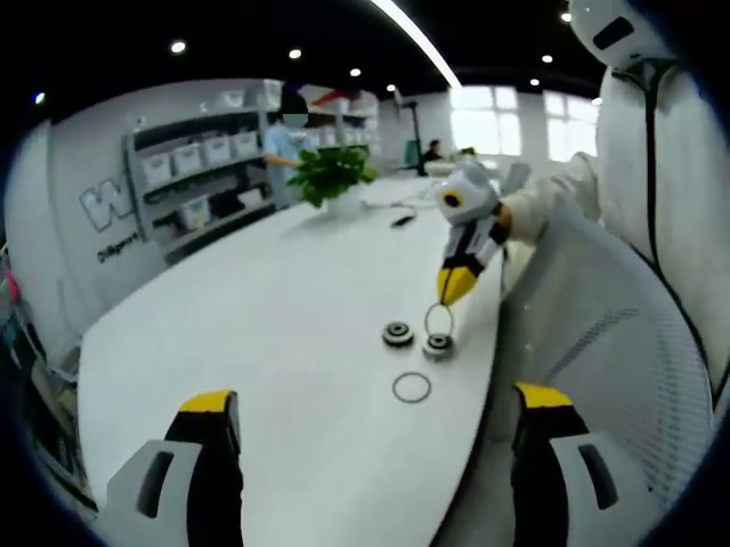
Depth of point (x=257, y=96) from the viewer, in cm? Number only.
185.7
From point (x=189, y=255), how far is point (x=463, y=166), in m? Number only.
2.707
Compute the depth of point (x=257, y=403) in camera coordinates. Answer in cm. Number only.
25.2
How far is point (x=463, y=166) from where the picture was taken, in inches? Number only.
10.7
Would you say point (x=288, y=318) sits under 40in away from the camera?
Yes
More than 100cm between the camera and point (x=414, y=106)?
Yes
